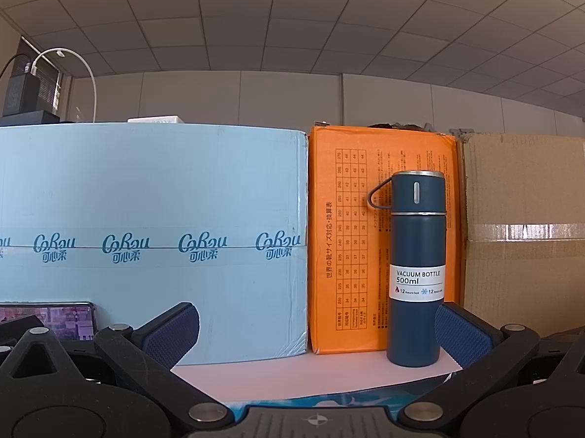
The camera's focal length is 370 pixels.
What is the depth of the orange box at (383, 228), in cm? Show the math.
True size ≈ 29.1 cm
Opposite edges: (383, 129), (384, 348)
Size in the image = sqrt((384 - 383)^2 + (348 - 129)^2) = 219 px
Depth = focal length * true size / size in the image = 370 * 29.1 / 219 = 49.2 cm
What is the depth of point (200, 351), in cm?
39.8
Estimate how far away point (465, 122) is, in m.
4.52
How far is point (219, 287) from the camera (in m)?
0.41
